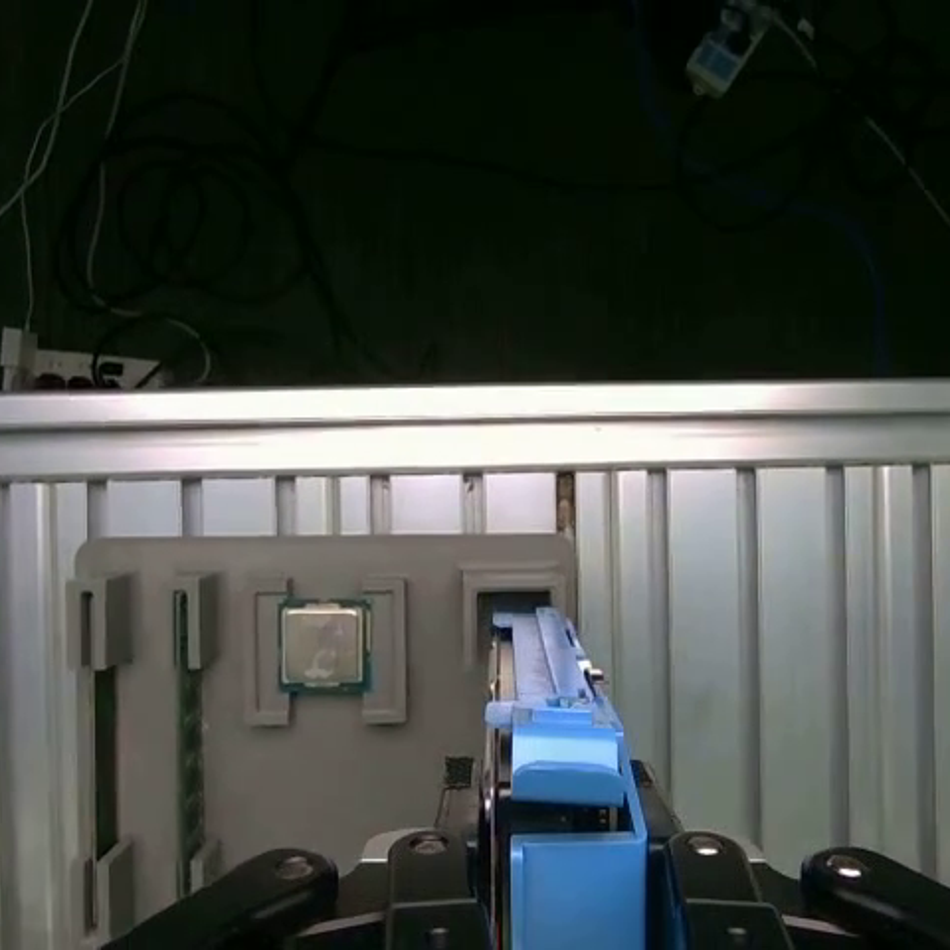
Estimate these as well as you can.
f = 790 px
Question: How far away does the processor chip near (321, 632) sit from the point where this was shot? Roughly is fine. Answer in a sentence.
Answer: Measured from the camera, the processor chip near (321, 632) is 31 centimetres away.

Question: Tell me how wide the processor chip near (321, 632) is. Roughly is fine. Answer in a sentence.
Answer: The processor chip near (321, 632) is approximately 3 centimetres in width.

